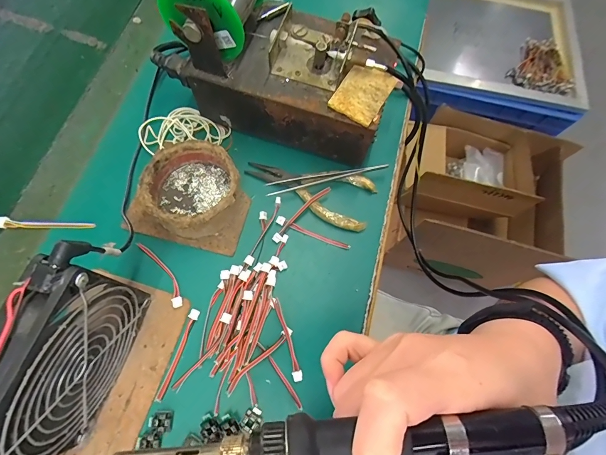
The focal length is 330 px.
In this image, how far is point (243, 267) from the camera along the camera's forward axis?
306mm

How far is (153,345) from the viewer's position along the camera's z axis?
28.5cm

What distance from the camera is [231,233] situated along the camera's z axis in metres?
0.32

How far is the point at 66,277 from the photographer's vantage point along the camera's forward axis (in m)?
0.18

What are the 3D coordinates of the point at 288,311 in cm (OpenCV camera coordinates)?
(-1.3, 7.6, 30.3)

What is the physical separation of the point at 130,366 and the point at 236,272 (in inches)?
4.51

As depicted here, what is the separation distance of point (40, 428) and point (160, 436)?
0.09 metres

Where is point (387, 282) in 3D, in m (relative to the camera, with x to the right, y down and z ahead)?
(0.269, 0.173, 1.054)

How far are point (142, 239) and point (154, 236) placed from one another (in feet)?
0.04

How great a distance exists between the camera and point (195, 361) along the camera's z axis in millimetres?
281

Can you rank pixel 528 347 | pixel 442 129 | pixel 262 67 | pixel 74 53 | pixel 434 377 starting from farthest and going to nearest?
pixel 442 129, pixel 74 53, pixel 262 67, pixel 528 347, pixel 434 377

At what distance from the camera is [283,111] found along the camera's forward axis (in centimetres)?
30.5

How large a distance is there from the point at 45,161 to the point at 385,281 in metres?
0.92

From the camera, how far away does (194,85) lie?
1.011ft

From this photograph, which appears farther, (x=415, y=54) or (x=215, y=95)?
(x=415, y=54)

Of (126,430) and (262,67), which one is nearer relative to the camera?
(126,430)

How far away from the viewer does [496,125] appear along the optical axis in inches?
33.28

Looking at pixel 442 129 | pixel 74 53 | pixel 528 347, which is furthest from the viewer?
pixel 442 129

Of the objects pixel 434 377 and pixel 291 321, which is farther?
pixel 291 321

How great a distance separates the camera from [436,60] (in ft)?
3.48

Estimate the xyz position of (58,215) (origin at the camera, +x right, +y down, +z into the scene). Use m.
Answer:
(-0.231, -0.011, 0.315)

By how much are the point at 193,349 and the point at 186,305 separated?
39 millimetres

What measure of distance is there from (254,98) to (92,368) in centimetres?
24.6
